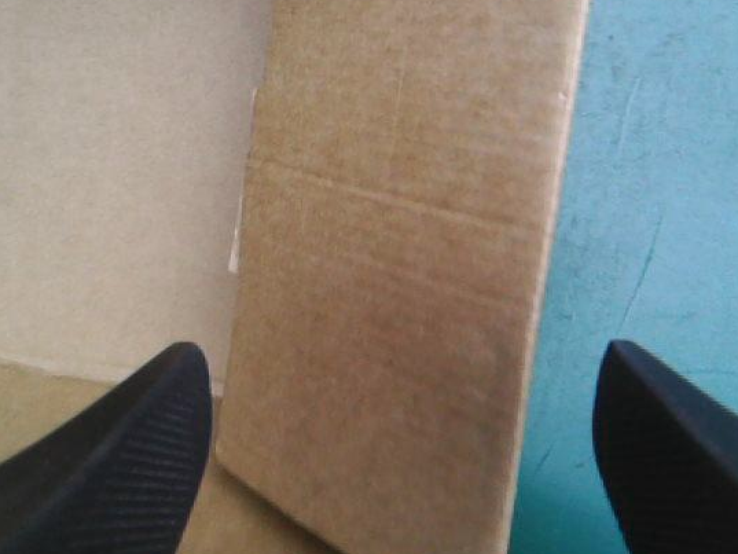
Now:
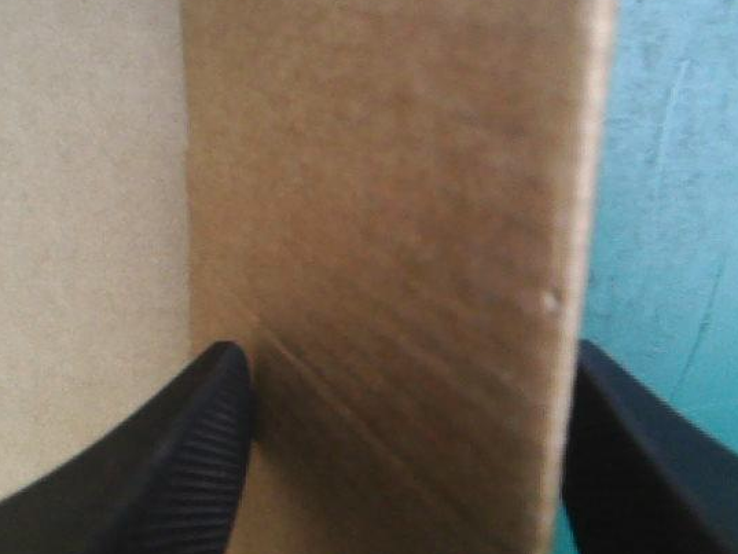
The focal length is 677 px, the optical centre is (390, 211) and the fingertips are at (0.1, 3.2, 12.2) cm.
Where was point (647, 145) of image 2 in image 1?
[614, 131]
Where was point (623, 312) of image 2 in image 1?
[594, 246]
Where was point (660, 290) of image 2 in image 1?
[620, 231]
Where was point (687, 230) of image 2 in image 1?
[639, 190]
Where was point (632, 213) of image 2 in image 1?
[602, 176]
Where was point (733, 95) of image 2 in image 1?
[668, 102]
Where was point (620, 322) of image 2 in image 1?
[592, 253]
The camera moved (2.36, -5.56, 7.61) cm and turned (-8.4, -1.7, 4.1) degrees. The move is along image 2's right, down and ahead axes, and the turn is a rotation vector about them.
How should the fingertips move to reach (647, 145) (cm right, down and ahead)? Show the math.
In image 1: (614, 131)
Lens distortion: small
Corrected for the turn = (614, 131) rotated by (8.4, 1.7, -4.1) degrees = (634, 9)
Parallax in y = 9 − 145 = -136 px
Pixels from centre = 9 − 211 = -202 px
Depth = (focal length × move down − pixels from centre × move ahead) / parallax = (677 × (-5.56) − (-202) × 7.61) / (-136) = (-3764.12 − (-1537.22)) / (-136) = -2226.9 / (-136) = 16.4 cm
Right of the camera = (x − centre x) × depth / focal length = (647 − 390) × 16.4 / 677 = 6.2 cm
Down from the camera = (y − centre y) × depth / focal length = (145 − 211) × 16.4 / 677 = -1.6 cm
From the fingertips = (right, down, depth) − fingertips = (6.2, -1.6, 16.4) − (0.1, 3.2, 12.2) = (6.1, -4.8, 4.2) cm
If I closed now, would that point be between the fingertips? no
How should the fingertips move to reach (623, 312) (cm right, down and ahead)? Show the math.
In image 1: (594, 246)
Lens distortion: small
Corrected for the turn = (594, 246) rotated by (8.4, 1.7, -4.1) degrees = (616, 131)
Parallax in y = 131 − 312 = -181 px
Pixels from centre = 131 − 211 = -80 px
Depth = (focal length × move down − pixels from centre × move ahead) / parallax = (677 × (-5.56) − (-80) × 7.61) / (-181) = (-3764.12 − (-608.8)) / (-181) = -3155.32 / (-181) = 17.4 cm
Right of the camera = (x − centre x) × depth / focal length = (623 − 390) × 17.4 / 677 = 6.0 cm
Down from the camera = (y − centre y) × depth / focal length = (312 − 211) × 17.4 / 677 = 2.6 cm
From the fingertips = (right, down, depth) − fingertips = (6.0, 2.6, 17.4) − (0.1, 3.2, 12.2) = (5.9, -0.6, 5.2) cm
If I closed now, would that point be between the fingertips? no
